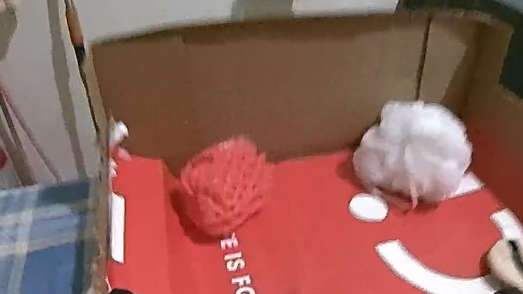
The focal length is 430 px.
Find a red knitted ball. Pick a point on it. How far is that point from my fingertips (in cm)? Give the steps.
Where the fingertips would meet: at (312, 283), depth ≈ 13.1 cm
Red knitted ball: at (225, 183), depth ≈ 30.6 cm
Ahead = object depth − fingertip depth = 30.6 − 13.1 = 17.5 cm
Right of the fingertips ≈ -6.3 cm
Down from the fingertips ≈ -2.6 cm
Total distance = √(ahead² + right² + down²) = √(17.5² + (-6.3)² + (-2.6)²) = 18.8 cm
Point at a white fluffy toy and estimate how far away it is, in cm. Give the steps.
Pixel: (415, 155)
Edge pixels: (370, 129), (464, 176)
Size in pixels = √((464 − 370)² + (176 − 129)²) = 105 px
True size ≈ 9.0 cm
Depth = focal length × true size / size in pixels = 430 × 9.0 / 105 = 36.9 cm
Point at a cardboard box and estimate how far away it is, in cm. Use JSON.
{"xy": [298, 86], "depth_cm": 35.4}
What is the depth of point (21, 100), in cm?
106.8
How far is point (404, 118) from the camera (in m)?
0.353
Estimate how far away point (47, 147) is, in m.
1.190
